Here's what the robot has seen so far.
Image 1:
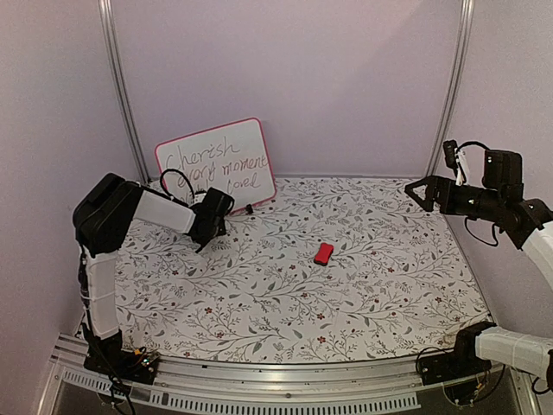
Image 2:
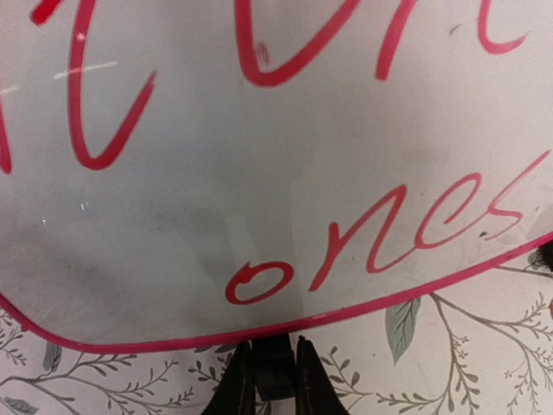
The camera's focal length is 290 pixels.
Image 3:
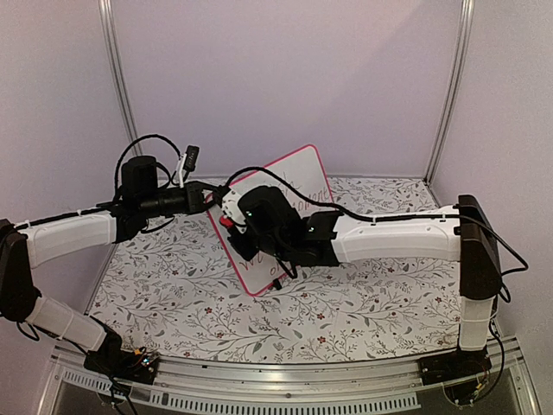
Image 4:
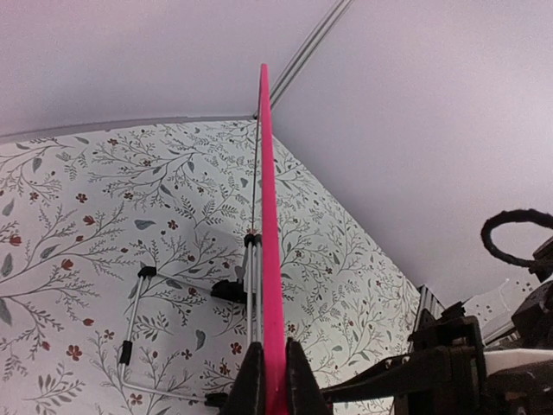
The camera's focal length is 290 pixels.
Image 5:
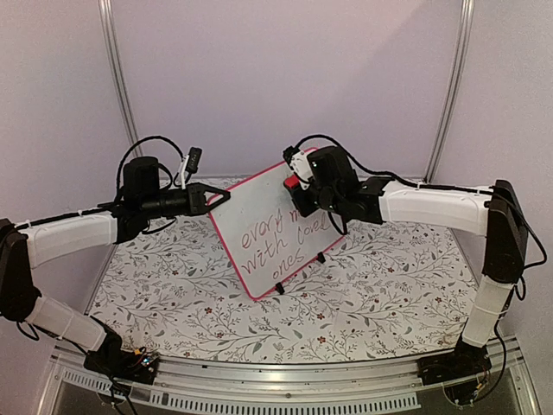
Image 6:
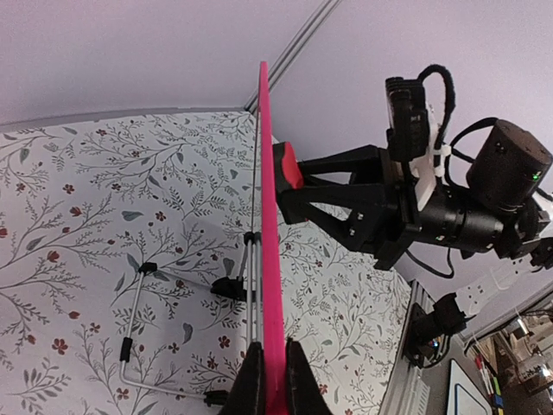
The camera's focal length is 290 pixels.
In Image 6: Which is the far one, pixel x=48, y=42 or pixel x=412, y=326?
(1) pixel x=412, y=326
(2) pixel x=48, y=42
1
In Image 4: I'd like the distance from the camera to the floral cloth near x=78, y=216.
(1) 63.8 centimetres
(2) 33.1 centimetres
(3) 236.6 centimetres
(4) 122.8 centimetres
2
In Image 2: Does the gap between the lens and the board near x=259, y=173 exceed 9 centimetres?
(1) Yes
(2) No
2
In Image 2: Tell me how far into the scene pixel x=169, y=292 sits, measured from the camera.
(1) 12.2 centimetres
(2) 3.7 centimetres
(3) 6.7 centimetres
3
